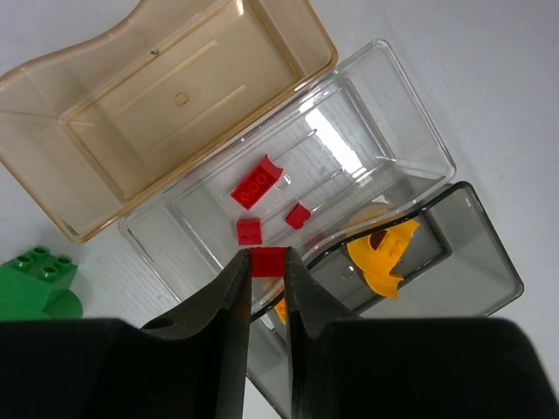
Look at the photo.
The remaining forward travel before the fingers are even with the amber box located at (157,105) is 11.4 cm.
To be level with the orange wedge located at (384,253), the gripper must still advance 4.7 cm.
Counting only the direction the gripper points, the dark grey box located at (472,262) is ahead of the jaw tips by 3.9 cm.
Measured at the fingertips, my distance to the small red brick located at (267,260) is 0.6 cm.
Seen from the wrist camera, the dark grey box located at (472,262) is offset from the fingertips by 13.2 cm right.
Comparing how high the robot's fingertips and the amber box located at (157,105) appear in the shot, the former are lower.
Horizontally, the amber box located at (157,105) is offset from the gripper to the left.
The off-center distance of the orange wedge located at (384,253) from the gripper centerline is 7.5 cm right.
